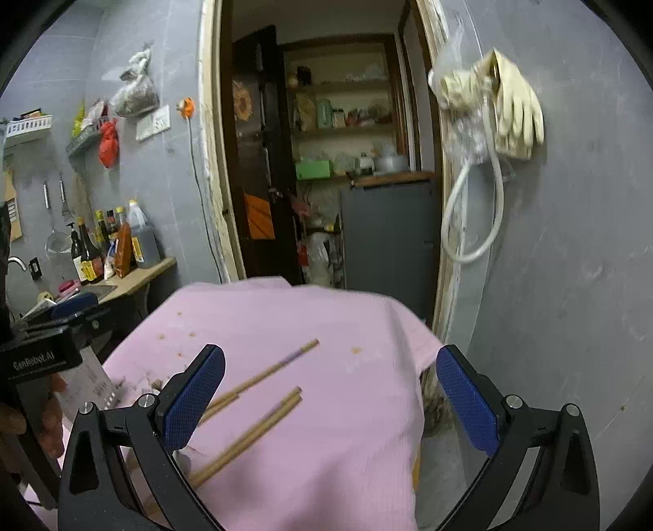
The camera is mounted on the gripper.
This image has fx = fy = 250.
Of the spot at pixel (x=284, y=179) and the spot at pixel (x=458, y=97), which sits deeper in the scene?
The spot at pixel (x=284, y=179).
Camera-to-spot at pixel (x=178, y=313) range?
42.1 centimetres.
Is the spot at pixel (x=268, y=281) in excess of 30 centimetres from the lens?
Yes.
